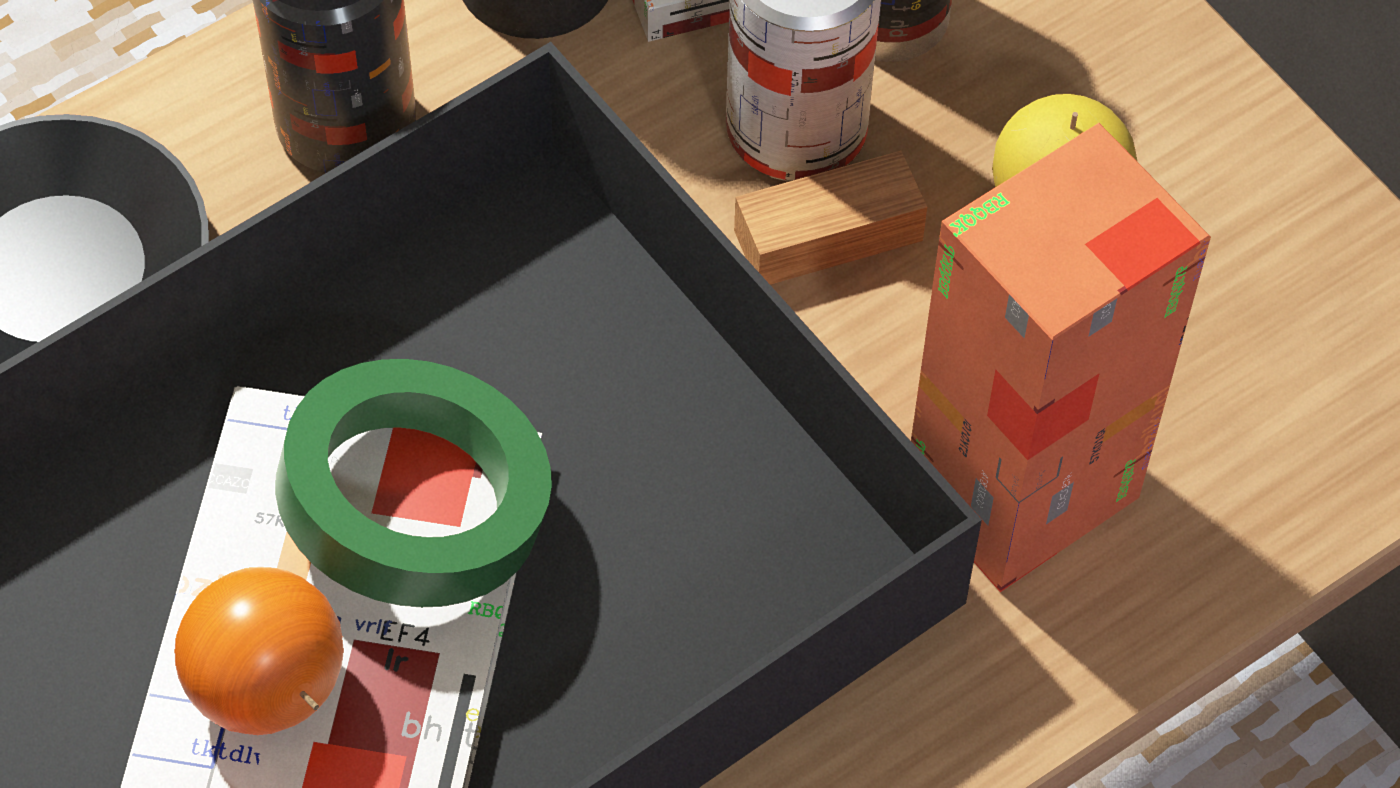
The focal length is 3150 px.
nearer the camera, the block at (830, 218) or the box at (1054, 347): the box
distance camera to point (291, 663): 1.2 metres
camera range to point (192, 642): 1.2 metres
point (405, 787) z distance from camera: 1.3 metres
